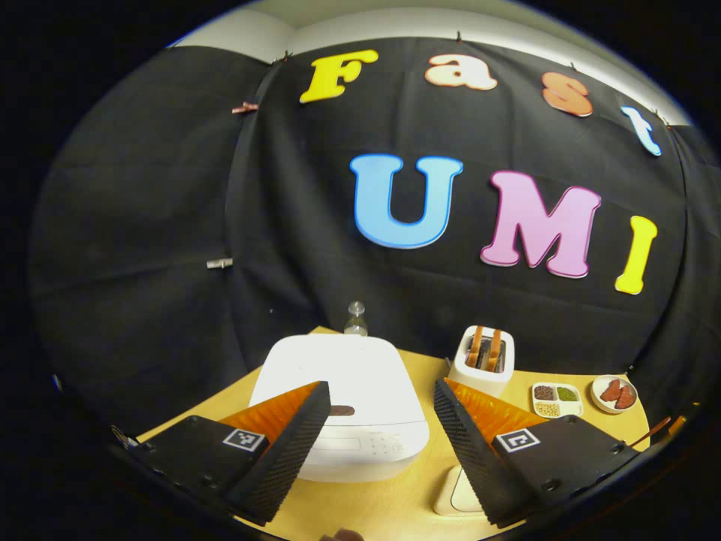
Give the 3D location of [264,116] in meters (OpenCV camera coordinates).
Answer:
(-0.382, -0.665, 0.681)

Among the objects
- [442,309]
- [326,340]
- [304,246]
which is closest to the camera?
[326,340]

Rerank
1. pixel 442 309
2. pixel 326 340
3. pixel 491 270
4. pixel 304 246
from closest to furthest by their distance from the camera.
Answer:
1. pixel 326 340
2. pixel 491 270
3. pixel 442 309
4. pixel 304 246

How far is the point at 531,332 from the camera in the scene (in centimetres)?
53.9

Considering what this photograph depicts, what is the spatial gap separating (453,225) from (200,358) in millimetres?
1045

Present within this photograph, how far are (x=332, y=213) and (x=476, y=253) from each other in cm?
43.8

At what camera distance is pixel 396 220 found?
0.640 m

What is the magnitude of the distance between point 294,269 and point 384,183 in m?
0.435

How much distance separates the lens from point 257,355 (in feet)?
2.926

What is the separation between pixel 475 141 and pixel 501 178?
136mm

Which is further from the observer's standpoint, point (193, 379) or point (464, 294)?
point (193, 379)

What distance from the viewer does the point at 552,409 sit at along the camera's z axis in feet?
1.112

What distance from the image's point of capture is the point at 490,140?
486 millimetres

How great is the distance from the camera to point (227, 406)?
39.6 cm

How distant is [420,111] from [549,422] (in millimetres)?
756

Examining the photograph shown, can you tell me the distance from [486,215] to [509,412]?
581mm

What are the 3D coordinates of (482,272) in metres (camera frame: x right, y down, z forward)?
(0.326, 0.005, 0.586)

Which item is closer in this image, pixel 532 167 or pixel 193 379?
pixel 532 167

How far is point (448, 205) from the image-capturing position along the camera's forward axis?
580mm

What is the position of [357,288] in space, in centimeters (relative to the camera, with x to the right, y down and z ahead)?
(-1.1, 6.1, 72.8)

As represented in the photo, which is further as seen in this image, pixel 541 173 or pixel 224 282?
pixel 224 282

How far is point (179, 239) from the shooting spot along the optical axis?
64.5 cm

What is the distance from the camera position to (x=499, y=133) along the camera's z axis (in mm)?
468
